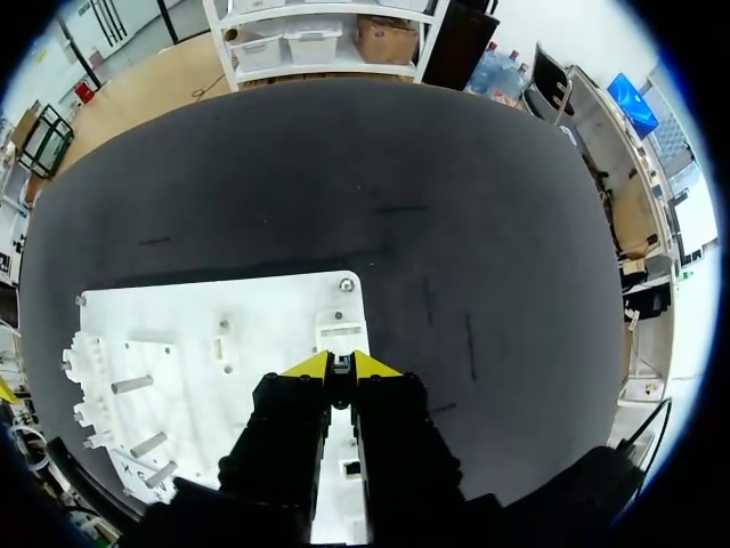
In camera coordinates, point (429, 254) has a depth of 17 cm.
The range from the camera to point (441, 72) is 102 cm.
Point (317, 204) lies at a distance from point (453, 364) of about 16 cm.
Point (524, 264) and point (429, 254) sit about 10 cm from each other.
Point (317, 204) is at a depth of 18 cm.
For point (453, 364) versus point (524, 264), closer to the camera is point (453, 364).
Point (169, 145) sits 18 cm from the camera.
